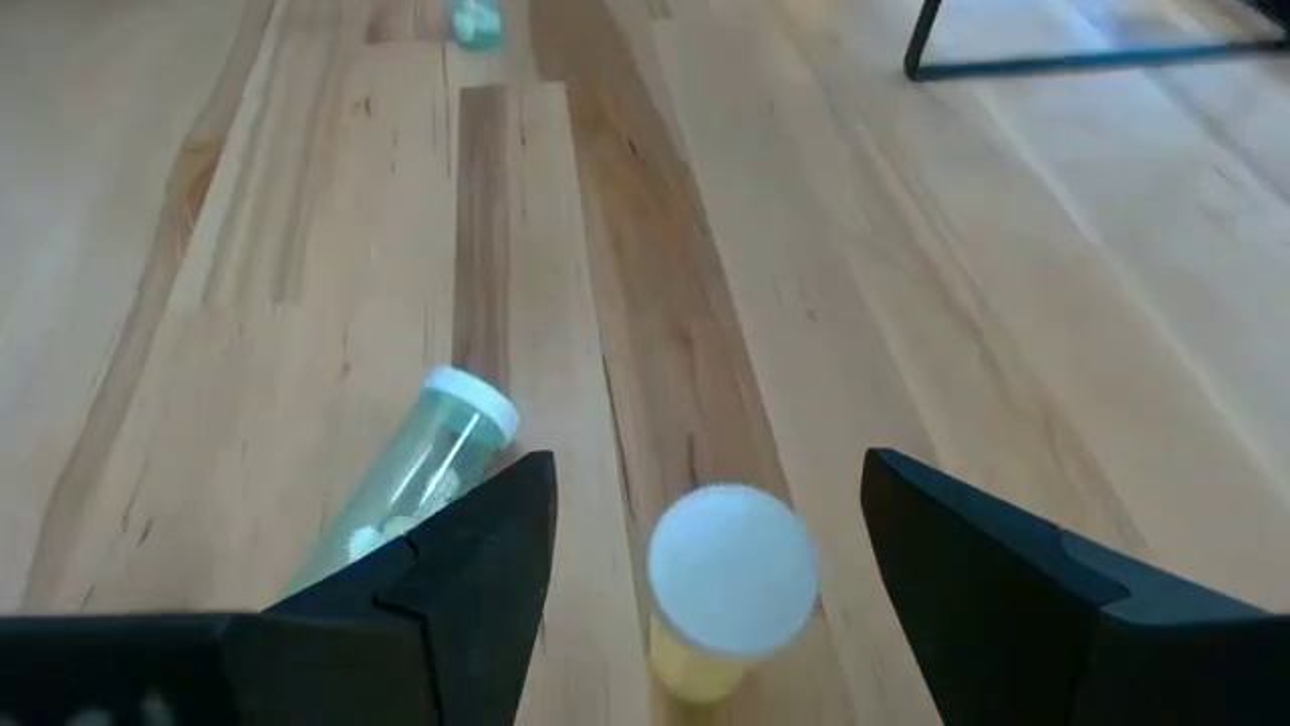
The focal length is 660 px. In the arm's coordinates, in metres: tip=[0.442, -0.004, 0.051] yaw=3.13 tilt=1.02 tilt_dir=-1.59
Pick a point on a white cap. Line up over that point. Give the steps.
White cap: at (732, 565)
Where the gripper would land: (719, 474)
Gap right in the image ≈ 0.001 m
Gap up in the image ≈ -0.016 m
Image right, in the arm's axes = (cos(yaw), sin(yaw)) = (cos(3.13), sin(3.13)) = (-1.000, 0.012)
Image up, in the arm's axes = (-sin(yaw), cos(yaw)) = (-0.012, -1.000)
Move = gap right * image right + gap up * image up = 0.001 * (-1.000, 0.012) + (-0.016) * (-0.012, -1.000) = (-0.001, 0.016) m
Goal = tip + move = (0.442, -0.004) + (-0.001, 0.016) = (0.441, 0.012) m
Length of the move = sqrt((-0.001)^2 + 0.016^2) = 0.016 m
Lined up before the move (within 0.02 m)? 0.016 < 0.02, so yes
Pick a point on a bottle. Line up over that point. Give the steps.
Bottle: at (458, 424)
Where the gripper would land: (719, 474)
Gap right in the image ≈ -0.058 m
Gap up in the image ≈ 0.033 m
Image right, in the arm's axes = (cos(yaw), sin(yaw)) = (cos(3.13), sin(3.13)) = (-1.000, 0.012)
Image up, in the arm's axes = (-sin(yaw), cos(yaw)) = (-0.012, -1.000)
Move = gap right * image right + gap up * image up = -0.058 * (-1.000, 0.012) + 0.033 * (-0.012, -1.000) = (0.058, -0.034) m
Goal = tip + move = (0.442, -0.004) + (0.058, -0.034) = (0.500, -0.038) m
Length of the move = sqrt(0.058^2 + (-0.034)^2) = 0.067 m
Lined up before the move (within 0.02 m)? 0.067 >= 0.02, so no
